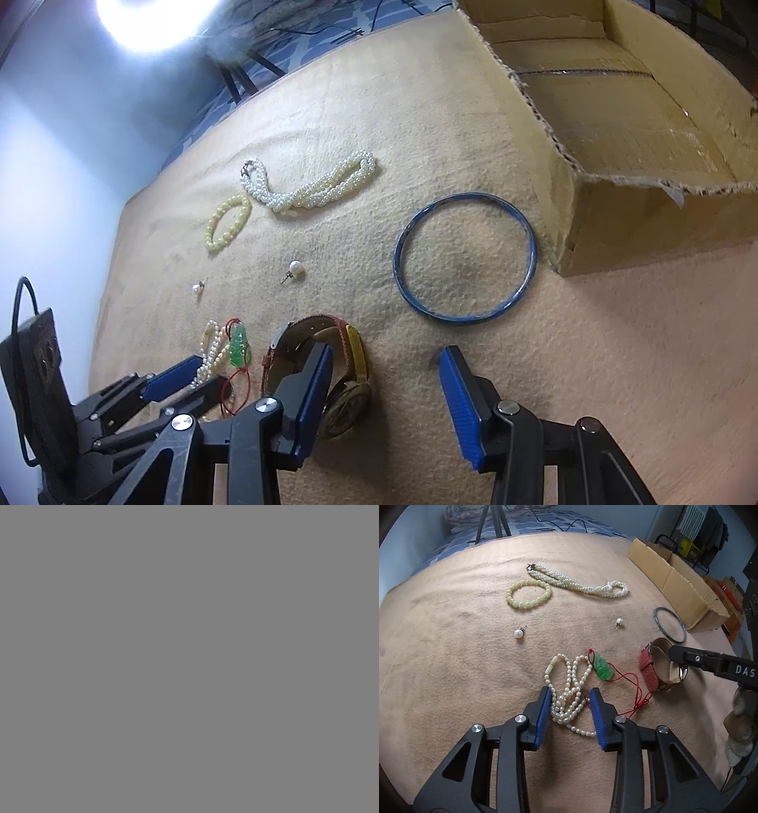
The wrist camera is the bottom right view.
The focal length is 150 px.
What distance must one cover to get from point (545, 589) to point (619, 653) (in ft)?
0.411

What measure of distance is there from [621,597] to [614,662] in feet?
0.364

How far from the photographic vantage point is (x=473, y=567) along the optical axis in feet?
0.641

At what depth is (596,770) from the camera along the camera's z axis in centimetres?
9.1

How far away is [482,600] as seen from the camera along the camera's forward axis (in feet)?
0.519

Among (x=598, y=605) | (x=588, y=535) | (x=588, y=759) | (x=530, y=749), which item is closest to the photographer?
(x=530, y=749)

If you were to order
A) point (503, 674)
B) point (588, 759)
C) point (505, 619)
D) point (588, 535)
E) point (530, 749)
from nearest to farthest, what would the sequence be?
1. point (530, 749)
2. point (588, 759)
3. point (503, 674)
4. point (505, 619)
5. point (588, 535)

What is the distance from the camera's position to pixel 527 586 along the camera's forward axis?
0.180m

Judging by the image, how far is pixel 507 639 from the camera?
0.450 feet

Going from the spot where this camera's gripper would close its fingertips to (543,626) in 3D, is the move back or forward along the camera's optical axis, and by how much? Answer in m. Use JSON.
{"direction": "forward", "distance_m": 0.019}

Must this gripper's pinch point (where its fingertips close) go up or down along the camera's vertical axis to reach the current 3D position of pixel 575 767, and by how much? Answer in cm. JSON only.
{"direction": "down", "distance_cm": 5.5}

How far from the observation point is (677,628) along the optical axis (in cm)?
18.6

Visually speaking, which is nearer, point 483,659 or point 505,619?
point 483,659

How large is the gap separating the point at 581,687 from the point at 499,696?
7.1 cm

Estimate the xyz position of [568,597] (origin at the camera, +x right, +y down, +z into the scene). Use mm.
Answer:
(-1, -73, 177)

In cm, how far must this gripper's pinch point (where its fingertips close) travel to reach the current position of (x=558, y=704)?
1.8

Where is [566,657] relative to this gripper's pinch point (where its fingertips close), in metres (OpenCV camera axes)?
(-0.001, -0.033, 0.007)

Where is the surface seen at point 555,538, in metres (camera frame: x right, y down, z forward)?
(-0.035, -0.290, 0.280)

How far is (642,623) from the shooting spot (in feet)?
0.576

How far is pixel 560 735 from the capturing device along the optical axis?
4.08 inches

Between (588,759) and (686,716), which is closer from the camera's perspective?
(588,759)

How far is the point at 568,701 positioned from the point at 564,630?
0.073 meters

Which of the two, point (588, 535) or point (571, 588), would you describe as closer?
point (571, 588)

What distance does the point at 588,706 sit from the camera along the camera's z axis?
0.385ft

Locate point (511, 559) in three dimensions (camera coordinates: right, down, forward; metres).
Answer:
(-0.105, -0.175, 0.211)

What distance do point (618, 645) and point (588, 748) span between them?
107 mm

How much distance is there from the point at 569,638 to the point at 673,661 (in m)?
0.118
